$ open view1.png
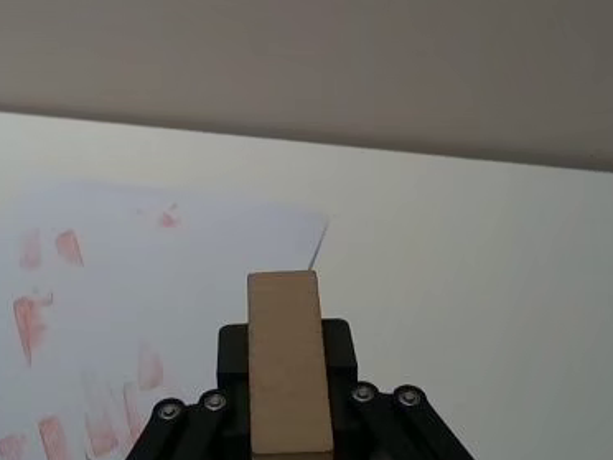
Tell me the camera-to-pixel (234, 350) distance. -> 0.155 m
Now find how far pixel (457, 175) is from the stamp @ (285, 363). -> 0.276 m
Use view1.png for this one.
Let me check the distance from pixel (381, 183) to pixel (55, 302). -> 0.201 m
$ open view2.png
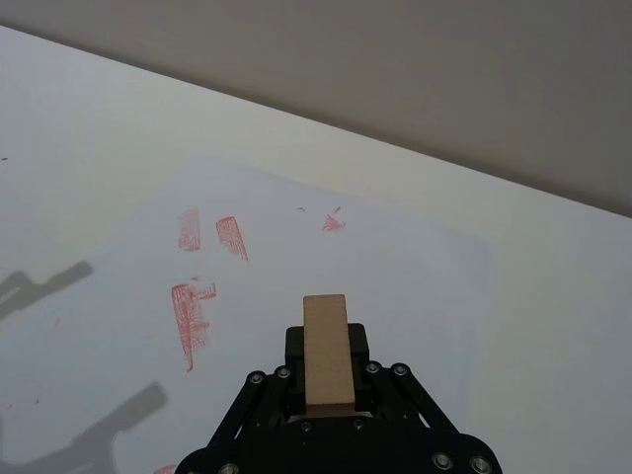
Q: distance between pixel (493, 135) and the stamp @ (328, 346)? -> 0.203 m
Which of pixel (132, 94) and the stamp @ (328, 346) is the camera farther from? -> pixel (132, 94)
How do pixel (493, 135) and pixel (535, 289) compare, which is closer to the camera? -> pixel (535, 289)
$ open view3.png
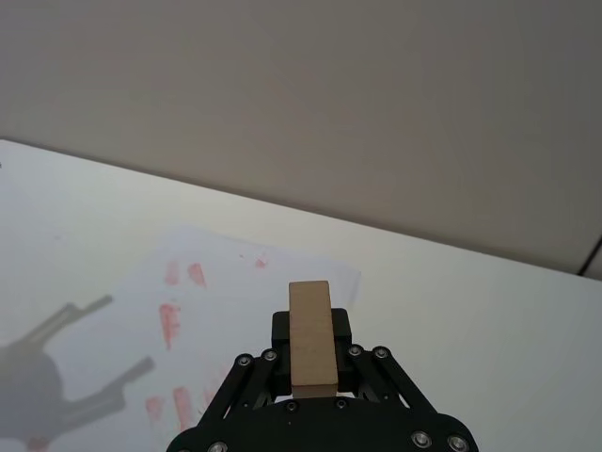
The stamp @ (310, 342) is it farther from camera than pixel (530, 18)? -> no
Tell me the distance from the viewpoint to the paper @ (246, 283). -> 0.336 m
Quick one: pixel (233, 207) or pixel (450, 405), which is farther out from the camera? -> pixel (233, 207)
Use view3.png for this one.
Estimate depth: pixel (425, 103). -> 0.333 m
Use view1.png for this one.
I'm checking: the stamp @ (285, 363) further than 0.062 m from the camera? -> yes
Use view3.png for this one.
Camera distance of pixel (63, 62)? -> 0.438 m
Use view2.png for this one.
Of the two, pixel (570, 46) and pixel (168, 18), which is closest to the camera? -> pixel (570, 46)
